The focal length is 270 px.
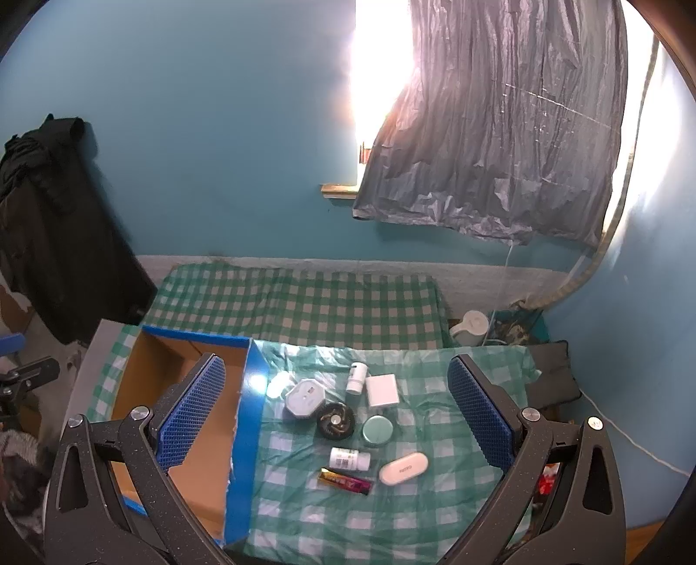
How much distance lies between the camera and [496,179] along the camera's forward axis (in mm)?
595

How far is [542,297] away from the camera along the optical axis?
1.053 m

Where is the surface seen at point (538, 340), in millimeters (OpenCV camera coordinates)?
(1059, 309, 1092)

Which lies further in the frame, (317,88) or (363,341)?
(363,341)

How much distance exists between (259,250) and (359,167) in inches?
20.02

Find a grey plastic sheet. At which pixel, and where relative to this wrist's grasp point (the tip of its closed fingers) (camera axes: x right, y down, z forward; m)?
[500,131], offset (0.415, -0.418, 0.377)

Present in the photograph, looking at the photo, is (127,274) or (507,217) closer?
(507,217)

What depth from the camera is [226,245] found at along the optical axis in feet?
3.303

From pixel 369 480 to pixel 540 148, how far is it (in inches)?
32.40

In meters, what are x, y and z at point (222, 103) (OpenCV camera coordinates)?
(-0.320, -0.497, 0.577)

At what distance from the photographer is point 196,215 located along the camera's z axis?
895 millimetres

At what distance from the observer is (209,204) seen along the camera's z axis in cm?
85.5

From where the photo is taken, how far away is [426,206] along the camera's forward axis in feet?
2.394

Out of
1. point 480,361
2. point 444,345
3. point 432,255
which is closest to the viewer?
point 480,361

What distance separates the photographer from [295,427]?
379 mm

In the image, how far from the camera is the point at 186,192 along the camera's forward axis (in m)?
0.816

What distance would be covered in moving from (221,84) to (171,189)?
1.468 feet

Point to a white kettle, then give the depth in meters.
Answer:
(472,326), 0.985 meters

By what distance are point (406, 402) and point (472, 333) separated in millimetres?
719

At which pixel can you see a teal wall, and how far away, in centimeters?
(218,152), 70.2 centimeters
